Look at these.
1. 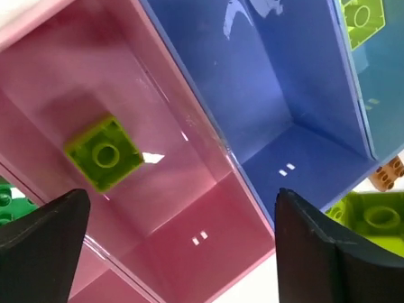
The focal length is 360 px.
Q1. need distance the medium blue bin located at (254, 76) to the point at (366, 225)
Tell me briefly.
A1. Looks like 0.120 m.

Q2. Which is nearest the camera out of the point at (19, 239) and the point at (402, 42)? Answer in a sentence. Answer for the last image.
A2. The point at (19, 239) is closer.

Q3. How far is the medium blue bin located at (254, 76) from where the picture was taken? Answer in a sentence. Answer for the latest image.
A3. The depth is 0.238 m.

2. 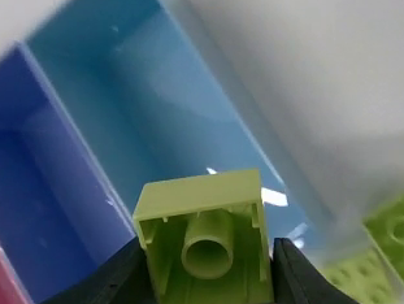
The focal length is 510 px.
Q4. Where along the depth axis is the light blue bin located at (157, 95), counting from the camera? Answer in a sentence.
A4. It's 0.319 m away.

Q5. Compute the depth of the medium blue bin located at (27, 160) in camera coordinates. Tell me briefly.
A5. Depth: 0.344 m.

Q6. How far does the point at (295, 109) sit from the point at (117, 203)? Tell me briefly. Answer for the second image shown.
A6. Straight line: 0.114 m.

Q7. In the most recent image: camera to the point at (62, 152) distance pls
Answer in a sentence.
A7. Its depth is about 0.340 m.

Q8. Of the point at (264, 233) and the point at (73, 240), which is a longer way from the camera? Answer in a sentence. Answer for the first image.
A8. I think the point at (264, 233).

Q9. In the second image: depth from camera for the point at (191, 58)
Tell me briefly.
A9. About 0.312 m from the camera.

